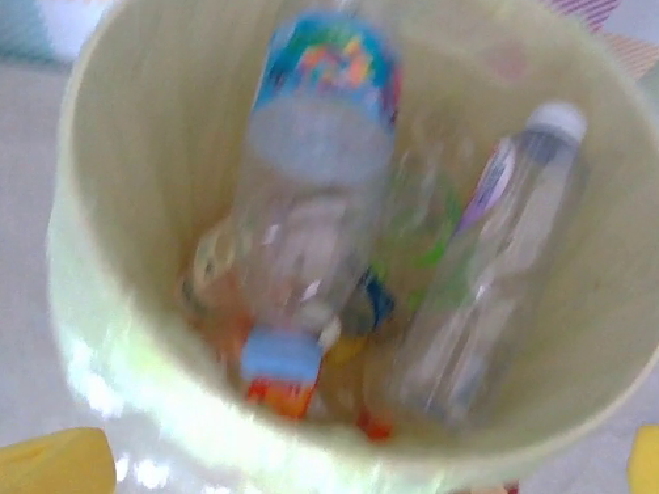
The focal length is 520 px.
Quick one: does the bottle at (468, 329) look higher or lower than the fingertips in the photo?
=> higher
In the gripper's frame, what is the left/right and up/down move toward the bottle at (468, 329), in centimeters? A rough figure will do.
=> right: 5 centimeters; down: 7 centimeters
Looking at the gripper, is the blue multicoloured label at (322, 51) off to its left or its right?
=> left
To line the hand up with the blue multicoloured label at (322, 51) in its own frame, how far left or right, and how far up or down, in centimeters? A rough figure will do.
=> left: 2 centimeters; up: 6 centimeters
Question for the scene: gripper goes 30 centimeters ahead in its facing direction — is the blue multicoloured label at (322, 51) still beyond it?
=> no
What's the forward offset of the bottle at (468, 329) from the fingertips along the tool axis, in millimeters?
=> ~139 millimeters
